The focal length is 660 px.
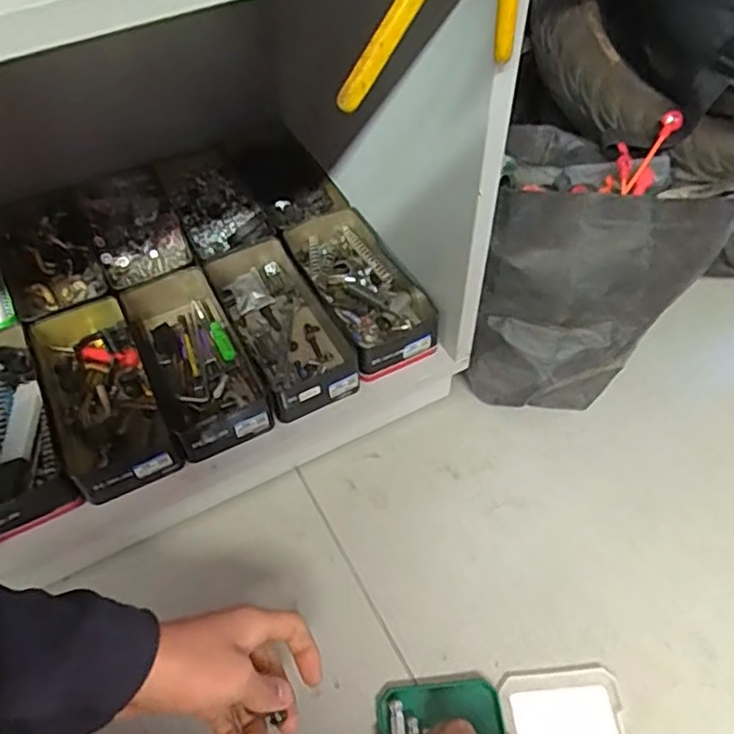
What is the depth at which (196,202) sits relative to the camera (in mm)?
796

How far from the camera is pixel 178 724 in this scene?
50.6cm

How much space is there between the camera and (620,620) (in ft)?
1.86

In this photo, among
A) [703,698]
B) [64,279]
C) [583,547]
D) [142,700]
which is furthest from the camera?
[64,279]

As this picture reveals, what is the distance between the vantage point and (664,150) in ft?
2.28

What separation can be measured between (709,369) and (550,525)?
28.9 cm

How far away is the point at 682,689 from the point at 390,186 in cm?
50.9

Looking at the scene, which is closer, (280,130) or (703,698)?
(703,698)

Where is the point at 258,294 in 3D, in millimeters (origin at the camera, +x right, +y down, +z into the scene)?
(-112, -75, 681)

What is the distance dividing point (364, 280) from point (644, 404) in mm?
333

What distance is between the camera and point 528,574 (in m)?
0.60

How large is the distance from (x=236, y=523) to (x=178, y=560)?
0.06 metres

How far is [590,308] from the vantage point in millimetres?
636

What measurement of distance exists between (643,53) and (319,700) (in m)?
0.79

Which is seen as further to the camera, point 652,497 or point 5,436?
point 652,497

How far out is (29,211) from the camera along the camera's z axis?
745 millimetres

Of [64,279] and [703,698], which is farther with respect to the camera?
[64,279]

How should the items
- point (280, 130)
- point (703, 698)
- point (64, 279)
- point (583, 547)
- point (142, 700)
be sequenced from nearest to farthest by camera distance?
point (142, 700) < point (703, 698) < point (583, 547) < point (64, 279) < point (280, 130)

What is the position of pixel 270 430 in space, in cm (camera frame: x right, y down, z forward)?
(-8.8, 5.8, 60.2)

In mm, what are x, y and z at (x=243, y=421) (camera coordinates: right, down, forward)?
(-107, 47, 569)

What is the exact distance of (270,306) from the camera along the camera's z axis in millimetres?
687

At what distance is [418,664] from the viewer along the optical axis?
0.55 m

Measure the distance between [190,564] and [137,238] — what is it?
0.36 meters
